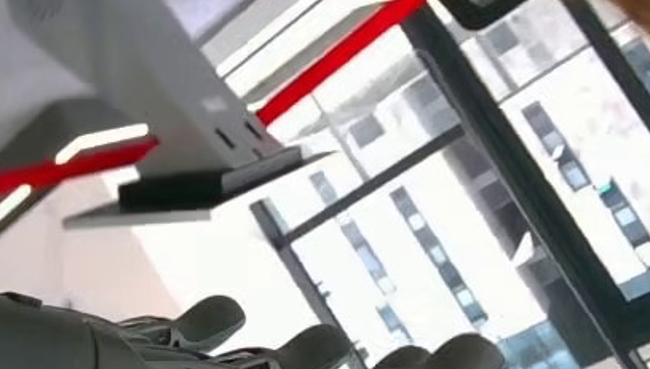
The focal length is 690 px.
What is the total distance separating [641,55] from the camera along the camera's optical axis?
134.56 inches

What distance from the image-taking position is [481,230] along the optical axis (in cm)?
395.2

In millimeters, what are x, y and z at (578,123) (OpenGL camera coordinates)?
(1330, 320, -3626)

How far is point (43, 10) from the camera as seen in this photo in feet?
4.279

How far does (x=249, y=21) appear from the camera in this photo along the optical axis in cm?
430.0

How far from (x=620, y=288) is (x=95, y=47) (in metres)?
3.126

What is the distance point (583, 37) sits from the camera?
3553 millimetres

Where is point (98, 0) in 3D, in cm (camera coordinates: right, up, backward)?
(-42.2, 34.2, -125.9)

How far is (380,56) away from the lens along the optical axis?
3.958 metres

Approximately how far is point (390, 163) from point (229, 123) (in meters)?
2.774

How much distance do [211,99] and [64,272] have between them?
2544mm

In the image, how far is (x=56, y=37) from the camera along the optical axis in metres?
1.303

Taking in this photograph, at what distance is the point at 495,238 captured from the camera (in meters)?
3.927

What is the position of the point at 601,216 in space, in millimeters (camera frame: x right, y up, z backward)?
(1442, -166, -3626)

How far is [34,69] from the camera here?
10.126 ft

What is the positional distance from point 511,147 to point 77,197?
229.8 cm

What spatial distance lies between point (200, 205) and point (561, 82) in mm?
2943

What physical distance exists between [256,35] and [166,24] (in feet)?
9.820
